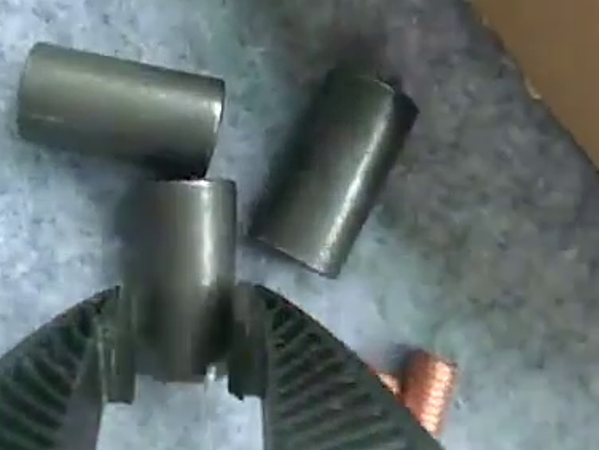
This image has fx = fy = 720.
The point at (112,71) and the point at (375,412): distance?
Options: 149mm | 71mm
71mm
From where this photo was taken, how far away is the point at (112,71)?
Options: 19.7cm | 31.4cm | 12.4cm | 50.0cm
12.4cm
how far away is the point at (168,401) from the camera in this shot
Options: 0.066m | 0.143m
0.143m
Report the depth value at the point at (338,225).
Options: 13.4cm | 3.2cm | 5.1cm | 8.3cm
13.4cm
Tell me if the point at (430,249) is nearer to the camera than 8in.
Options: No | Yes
Yes
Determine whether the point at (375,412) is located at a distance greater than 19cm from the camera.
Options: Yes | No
No
